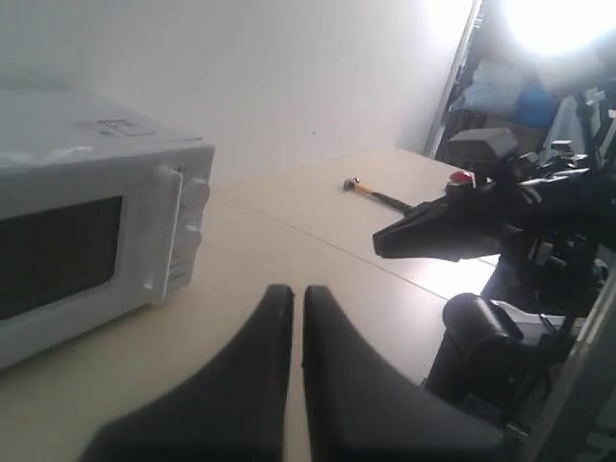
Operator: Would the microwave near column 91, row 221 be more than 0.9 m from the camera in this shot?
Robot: no
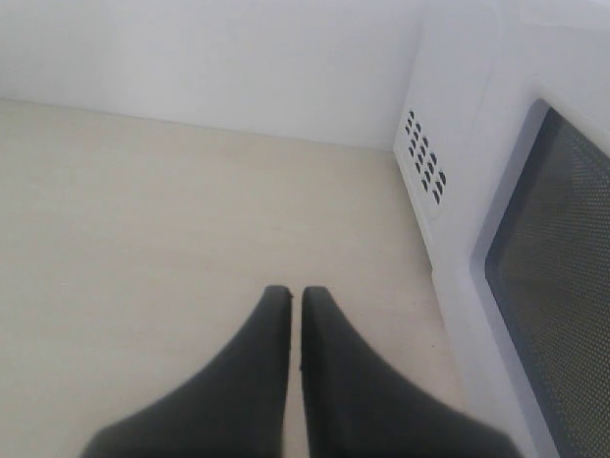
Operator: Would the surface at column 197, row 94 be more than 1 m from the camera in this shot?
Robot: no
